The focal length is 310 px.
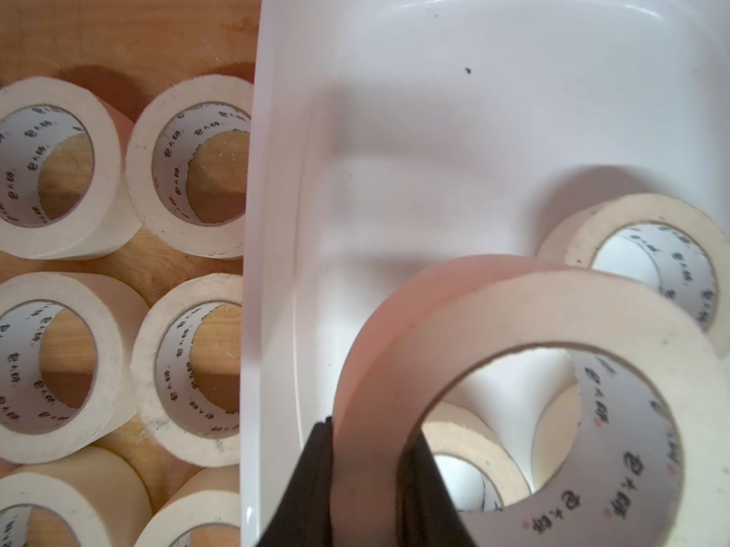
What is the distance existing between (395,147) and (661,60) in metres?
0.213

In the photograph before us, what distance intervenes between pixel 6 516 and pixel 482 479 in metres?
0.327

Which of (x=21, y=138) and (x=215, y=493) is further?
(x=21, y=138)

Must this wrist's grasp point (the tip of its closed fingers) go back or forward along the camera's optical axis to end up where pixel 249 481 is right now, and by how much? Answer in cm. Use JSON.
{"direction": "forward", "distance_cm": 4.3}

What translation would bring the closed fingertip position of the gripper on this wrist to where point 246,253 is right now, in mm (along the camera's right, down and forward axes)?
(-55, -57, 46)

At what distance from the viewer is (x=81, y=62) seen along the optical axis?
0.793 ft

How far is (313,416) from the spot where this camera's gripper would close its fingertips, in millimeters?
130

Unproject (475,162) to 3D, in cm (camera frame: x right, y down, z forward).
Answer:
(8.3, -7.9, 23.1)

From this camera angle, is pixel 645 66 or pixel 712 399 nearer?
pixel 712 399

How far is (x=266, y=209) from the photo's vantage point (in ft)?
0.484

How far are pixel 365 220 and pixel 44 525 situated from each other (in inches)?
12.43

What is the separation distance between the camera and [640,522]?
8.8cm

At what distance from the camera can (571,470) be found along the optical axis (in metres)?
0.118

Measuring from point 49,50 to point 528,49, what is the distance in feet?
1.258

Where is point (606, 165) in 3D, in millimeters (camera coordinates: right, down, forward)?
(181, -77, 230)

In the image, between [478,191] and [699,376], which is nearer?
[699,376]

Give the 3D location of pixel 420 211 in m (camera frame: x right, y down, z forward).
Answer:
(0.042, -0.044, 0.231)

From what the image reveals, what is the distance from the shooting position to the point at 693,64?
0.227m

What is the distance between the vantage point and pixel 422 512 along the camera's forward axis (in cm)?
6.5

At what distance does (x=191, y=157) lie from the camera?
0.239m

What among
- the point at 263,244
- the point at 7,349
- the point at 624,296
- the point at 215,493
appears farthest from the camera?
the point at 7,349

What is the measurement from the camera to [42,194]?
9.42 inches

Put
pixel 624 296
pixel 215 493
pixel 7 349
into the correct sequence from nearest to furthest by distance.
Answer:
pixel 624 296
pixel 215 493
pixel 7 349

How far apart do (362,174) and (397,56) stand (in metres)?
0.092

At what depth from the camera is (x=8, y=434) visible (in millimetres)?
197

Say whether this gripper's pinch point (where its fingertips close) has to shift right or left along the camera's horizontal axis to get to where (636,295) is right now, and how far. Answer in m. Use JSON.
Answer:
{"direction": "right", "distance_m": 0.062}

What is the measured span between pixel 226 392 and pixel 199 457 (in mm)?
44
